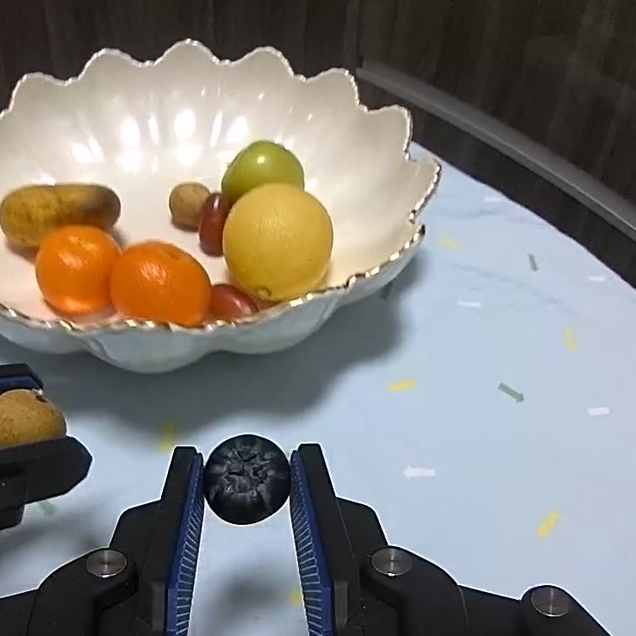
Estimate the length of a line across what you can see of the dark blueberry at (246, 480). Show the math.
Physical size ≈ 2.1 cm
Opposite edges: (246, 434), (246, 525)
Size in the image = 525 - 434 = 91 px
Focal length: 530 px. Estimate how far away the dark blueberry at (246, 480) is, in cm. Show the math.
Distance = focal length × physical size / size in the image = 530 × 2.1 / 91 = 12.2 cm
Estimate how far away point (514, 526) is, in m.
0.19
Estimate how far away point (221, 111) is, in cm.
36.7
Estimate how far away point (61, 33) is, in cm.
77.5
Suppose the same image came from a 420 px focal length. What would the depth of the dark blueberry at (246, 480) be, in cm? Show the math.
Distance = focal length × physical size / size in the image = 420 × 2.1 / 91 = 9.7 cm
